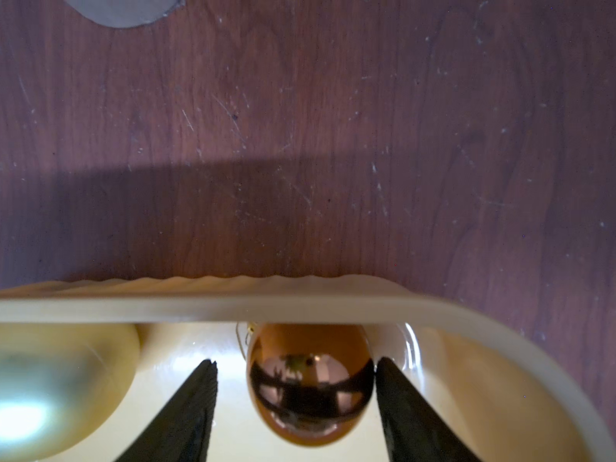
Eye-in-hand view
### Is the tool tip left of the matte gold ornament at x=36, y=388?
No

### Shift needed to aim at the yellow tray at x=220, y=311, excluding any forward motion? Use a full sentence.
Before approaching the yellow tray at x=220, y=311, the arm must first move 2 cm left and 4 cm up.

### What is the distance that the fingertips are from the copper-brown ornament at x=311, y=384? Use a full sentence.
The copper-brown ornament at x=311, y=384 sits 2 cm from the gripper's fingertips.

